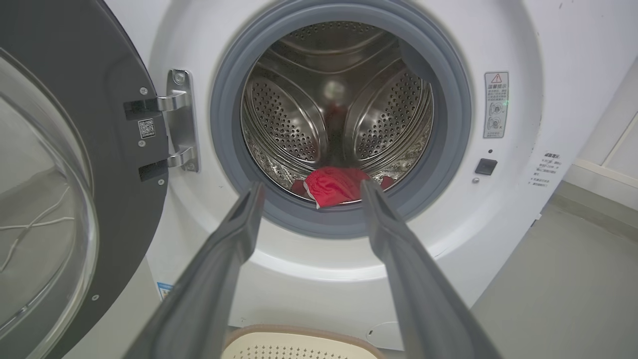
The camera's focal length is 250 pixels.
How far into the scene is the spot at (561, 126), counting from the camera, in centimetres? 28.1 cm
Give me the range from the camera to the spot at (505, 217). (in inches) 13.7 in
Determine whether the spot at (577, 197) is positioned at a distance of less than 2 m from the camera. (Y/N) Y
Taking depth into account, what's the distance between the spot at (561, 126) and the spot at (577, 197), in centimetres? 146.9 cm
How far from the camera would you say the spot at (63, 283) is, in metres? 0.214 m
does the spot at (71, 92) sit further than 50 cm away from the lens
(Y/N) N
